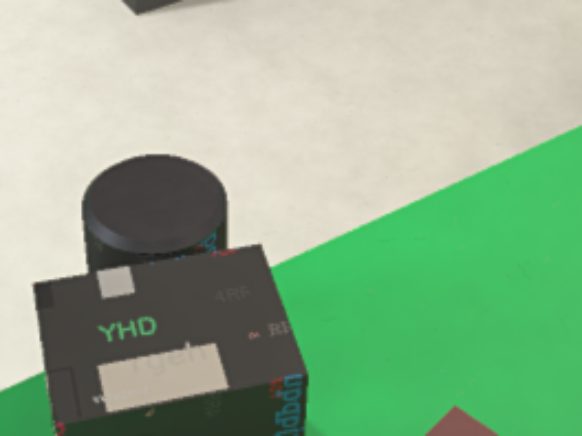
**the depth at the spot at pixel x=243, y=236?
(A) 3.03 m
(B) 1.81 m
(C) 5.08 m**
B

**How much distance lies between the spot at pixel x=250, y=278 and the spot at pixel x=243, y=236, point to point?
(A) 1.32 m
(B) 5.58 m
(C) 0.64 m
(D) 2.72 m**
A

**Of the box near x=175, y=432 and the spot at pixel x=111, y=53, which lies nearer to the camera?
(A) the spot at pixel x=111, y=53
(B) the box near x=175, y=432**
B

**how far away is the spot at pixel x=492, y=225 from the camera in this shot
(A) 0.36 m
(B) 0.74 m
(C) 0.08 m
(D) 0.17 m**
B

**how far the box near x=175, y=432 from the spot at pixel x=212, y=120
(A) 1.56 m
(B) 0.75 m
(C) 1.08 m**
A

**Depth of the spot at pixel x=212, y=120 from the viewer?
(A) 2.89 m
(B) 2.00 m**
B

